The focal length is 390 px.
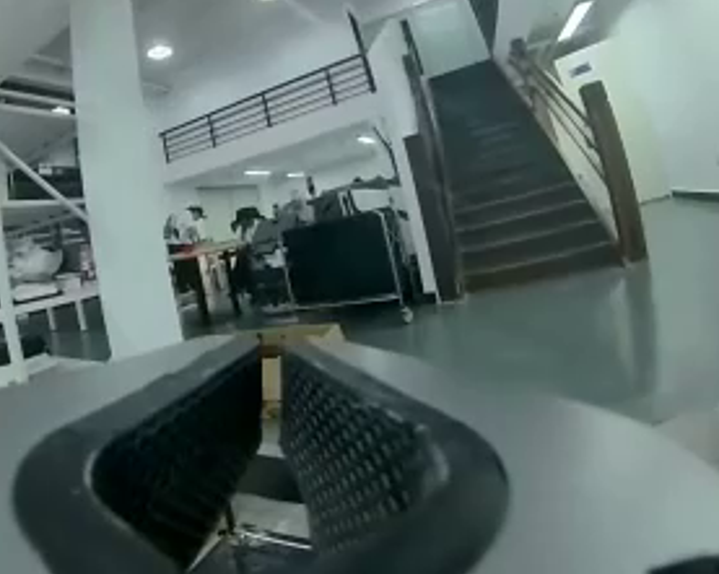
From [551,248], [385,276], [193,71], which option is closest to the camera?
[385,276]

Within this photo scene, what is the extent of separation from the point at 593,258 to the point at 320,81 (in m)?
5.890

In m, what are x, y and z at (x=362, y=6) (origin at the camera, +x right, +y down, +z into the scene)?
(0.299, -5.656, 6.759)

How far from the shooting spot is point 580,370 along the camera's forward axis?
1689mm

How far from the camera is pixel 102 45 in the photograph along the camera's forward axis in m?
1.302

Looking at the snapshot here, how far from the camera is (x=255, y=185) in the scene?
8138 mm

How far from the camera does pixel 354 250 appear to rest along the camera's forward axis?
283.9 cm

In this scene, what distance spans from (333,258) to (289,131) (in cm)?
489.6

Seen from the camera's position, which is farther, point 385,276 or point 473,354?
point 385,276

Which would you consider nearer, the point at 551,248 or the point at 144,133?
the point at 144,133

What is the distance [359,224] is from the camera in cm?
277.4

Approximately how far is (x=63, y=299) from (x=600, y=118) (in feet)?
11.032

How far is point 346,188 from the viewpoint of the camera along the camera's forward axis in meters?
3.347

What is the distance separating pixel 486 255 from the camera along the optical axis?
333.8 cm

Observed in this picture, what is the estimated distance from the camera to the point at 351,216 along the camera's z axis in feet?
9.109

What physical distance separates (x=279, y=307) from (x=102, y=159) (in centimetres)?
261.0

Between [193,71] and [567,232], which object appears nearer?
[567,232]

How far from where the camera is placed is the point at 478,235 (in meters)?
3.503

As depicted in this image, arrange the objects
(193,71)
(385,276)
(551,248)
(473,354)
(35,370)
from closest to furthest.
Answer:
(35,370) < (473,354) < (385,276) < (551,248) < (193,71)

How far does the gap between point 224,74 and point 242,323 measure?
239.27 inches

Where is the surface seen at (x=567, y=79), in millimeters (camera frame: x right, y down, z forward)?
(2675, -2306, 4248)

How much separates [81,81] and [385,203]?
2.683m

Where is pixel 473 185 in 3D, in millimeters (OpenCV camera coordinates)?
(1191, -974, 3980)
